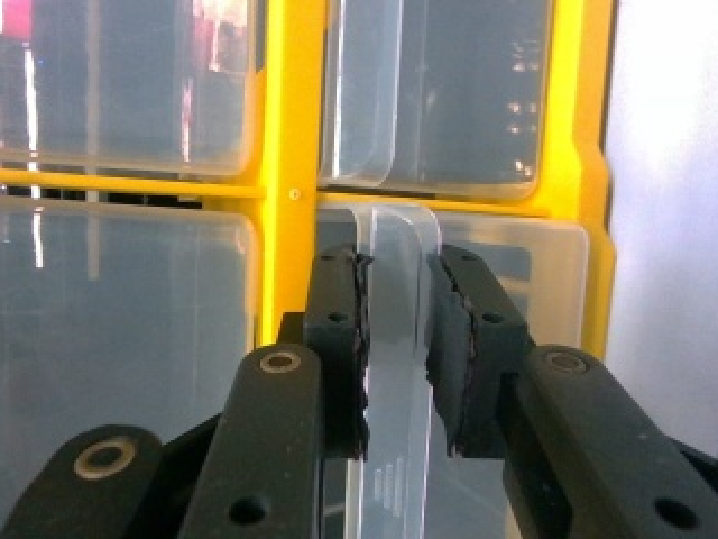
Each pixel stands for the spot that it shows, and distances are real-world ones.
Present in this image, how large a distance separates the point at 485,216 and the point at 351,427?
80mm

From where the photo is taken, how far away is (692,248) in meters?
0.143

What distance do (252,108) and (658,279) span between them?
130 millimetres

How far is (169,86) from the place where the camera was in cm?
10.0

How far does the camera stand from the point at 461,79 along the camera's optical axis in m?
0.137

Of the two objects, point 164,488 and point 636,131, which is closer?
point 164,488

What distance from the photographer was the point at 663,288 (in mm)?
151

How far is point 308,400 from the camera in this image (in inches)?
2.48

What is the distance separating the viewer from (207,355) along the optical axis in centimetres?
11.0

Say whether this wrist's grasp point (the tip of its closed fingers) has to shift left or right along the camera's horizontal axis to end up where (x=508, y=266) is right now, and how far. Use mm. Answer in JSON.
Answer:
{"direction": "right", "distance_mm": 35}

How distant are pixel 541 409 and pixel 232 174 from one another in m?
0.079

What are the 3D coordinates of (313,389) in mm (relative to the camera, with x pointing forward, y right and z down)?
(65, -6, 16)

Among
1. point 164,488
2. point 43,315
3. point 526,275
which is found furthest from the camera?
point 526,275

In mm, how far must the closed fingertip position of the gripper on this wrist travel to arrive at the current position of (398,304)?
21

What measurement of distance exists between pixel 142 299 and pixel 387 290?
0.052 meters

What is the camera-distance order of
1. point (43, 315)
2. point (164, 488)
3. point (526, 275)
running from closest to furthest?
point (164, 488) → point (43, 315) → point (526, 275)

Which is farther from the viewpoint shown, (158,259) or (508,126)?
(508,126)

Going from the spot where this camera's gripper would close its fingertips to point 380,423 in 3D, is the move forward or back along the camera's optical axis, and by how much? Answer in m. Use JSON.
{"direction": "back", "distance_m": 0.020}

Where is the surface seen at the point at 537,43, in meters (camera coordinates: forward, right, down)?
(0.151, 0.055, -0.070)

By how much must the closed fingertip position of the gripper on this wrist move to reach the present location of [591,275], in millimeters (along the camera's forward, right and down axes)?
(43, 67, -6)

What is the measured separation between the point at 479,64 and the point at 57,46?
0.105 m

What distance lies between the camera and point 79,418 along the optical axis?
3.84 inches

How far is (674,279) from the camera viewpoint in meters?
0.148

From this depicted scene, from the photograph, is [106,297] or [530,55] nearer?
[106,297]

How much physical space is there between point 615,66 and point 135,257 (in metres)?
0.158

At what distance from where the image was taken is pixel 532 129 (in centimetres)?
15.4

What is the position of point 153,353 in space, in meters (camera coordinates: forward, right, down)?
(0.104, -0.044, 0.018)
